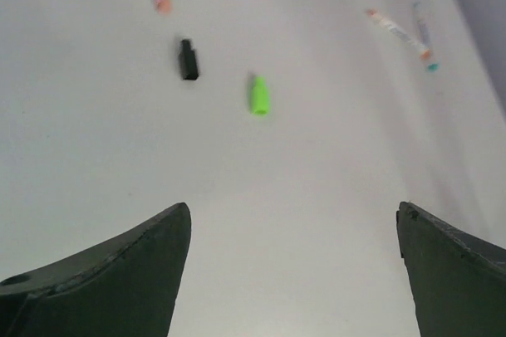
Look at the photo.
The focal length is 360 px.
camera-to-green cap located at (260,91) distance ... 325 millimetres.
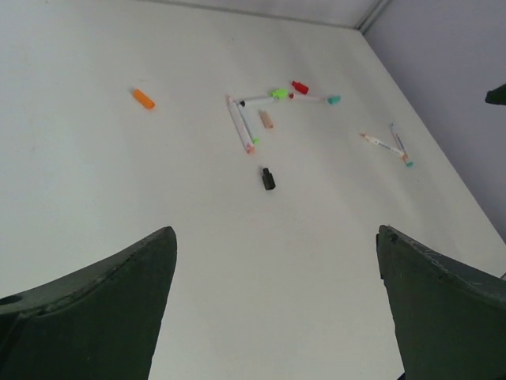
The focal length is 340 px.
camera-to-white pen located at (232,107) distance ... 543 millimetres.
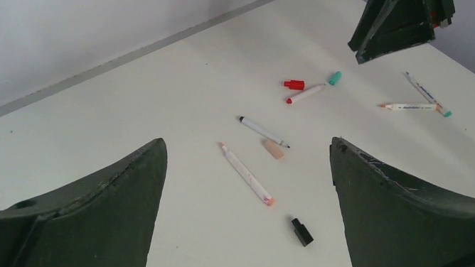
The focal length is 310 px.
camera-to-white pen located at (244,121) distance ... 462 millimetres.
